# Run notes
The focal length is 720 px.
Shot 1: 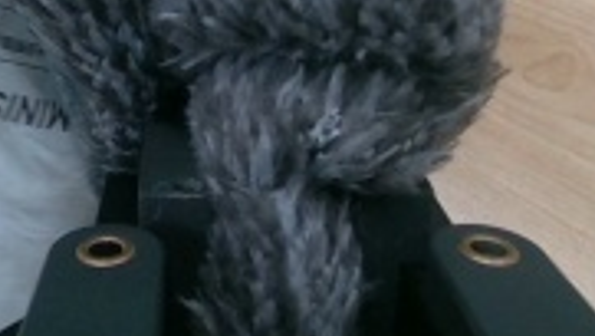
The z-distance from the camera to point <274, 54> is 8 centimeters.
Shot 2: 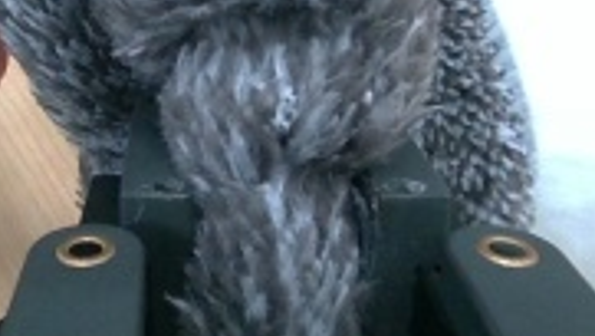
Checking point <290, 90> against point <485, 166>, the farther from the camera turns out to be point <485, 166>.
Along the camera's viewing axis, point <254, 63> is 7 centimeters out.
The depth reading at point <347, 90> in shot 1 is 8 centimeters.
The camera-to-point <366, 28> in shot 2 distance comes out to 8 centimeters.
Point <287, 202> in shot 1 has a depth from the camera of 8 centimeters.
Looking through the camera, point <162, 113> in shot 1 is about 9 centimeters away.
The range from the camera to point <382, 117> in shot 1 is 8 centimeters.
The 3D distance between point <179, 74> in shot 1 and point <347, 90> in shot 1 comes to 2 centimeters.
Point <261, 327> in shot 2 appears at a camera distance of 8 centimeters.
